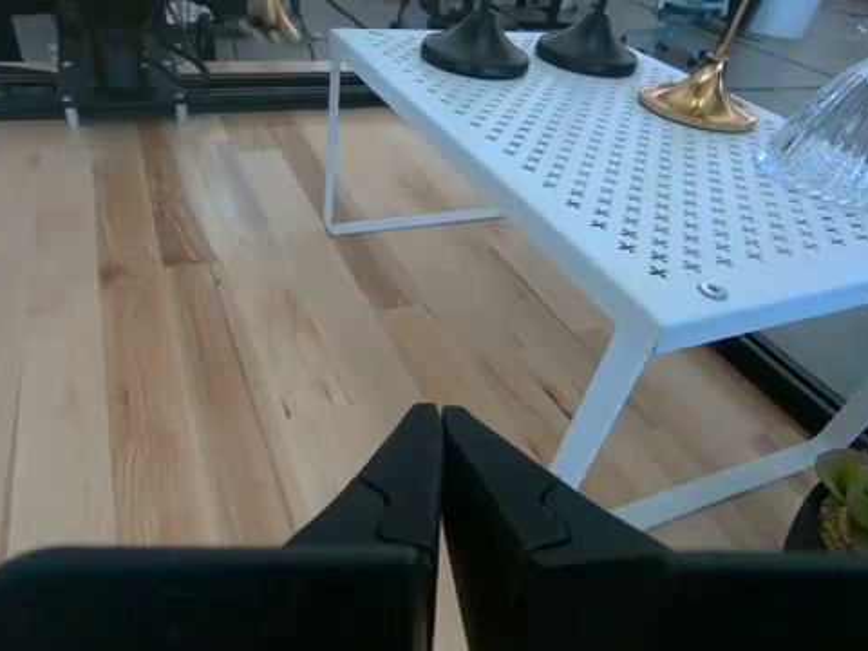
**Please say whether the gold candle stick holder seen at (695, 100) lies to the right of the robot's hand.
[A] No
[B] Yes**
B

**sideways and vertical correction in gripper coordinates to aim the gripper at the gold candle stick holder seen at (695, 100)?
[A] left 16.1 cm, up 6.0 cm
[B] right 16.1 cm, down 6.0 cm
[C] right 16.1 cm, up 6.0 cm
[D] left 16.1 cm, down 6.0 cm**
C

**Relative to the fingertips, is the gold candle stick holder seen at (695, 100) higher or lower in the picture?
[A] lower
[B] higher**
B

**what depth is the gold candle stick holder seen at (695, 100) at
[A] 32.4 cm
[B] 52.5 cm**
A

